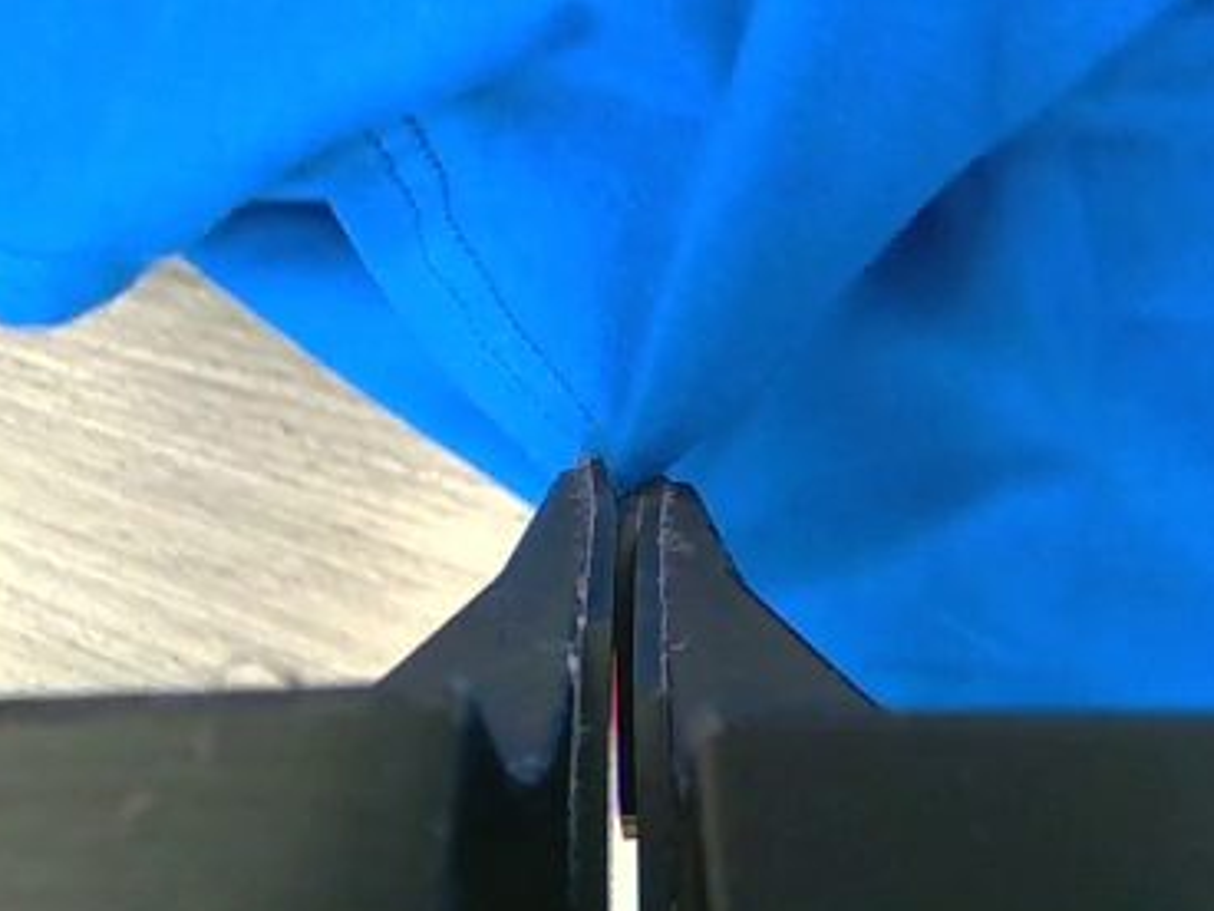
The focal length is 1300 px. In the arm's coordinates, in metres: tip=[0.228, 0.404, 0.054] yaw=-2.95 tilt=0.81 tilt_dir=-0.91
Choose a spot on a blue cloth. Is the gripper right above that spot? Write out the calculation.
Blue cloth: pixel (687, 21)
Spot straight below the gripper: (720, 471)
Offset right in the image ≈ 0.001 m
Offset up in the image ≈ 0.057 m
Image right, in the arm's axes = (cos(yaw), sin(yaw)) = (cos(-2.95), sin(-2.95)) = (-0.982, -0.190)
Image up, in the arm's axes = (-sin(yaw), cos(yaw)) = (0.190, -0.982)
Move = offset right * image right + offset up * image up = 0.001 * (-0.982, -0.190) + 0.057 * (0.190, -0.982) = (0.010, -0.056) m
Target = tip + move = (0.228, 0.404) + (0.010, -0.056) = (0.238, 0.348) m
Length of the move = sqrt(0.010^2 + (-0.056)^2) = 0.057 m
Lined up (within 0.02 m)? 0.057 >= 0.02, so no
